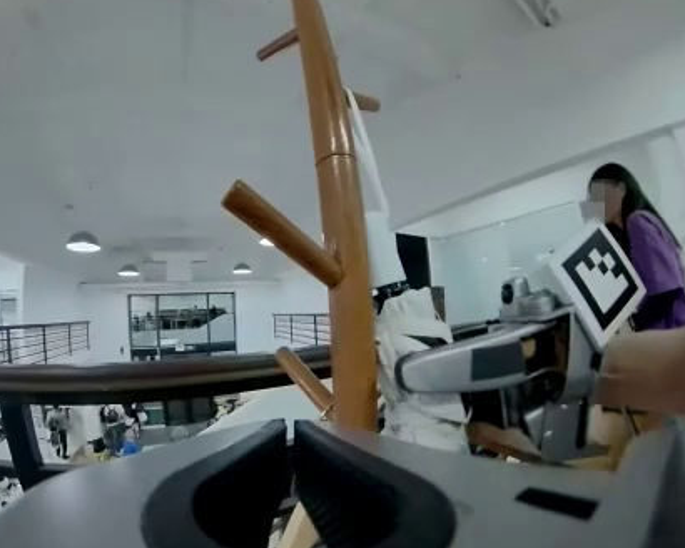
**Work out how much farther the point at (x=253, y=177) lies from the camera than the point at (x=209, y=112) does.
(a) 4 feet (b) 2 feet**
(a)

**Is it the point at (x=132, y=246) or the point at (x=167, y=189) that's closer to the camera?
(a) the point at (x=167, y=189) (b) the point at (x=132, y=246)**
(a)

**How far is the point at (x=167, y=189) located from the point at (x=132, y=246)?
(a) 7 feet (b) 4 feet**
(a)

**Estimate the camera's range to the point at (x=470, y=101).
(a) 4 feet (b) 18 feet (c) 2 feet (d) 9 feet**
(d)

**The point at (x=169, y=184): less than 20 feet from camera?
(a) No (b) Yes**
(b)

